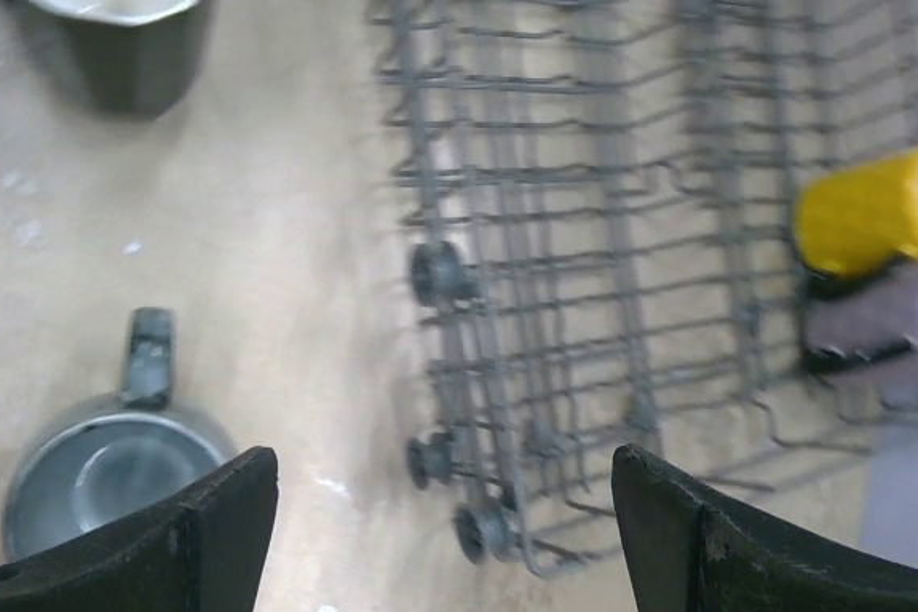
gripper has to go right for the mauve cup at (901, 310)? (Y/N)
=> Y
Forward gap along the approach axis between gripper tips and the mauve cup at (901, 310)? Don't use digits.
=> Two hundred forty-three millimetres
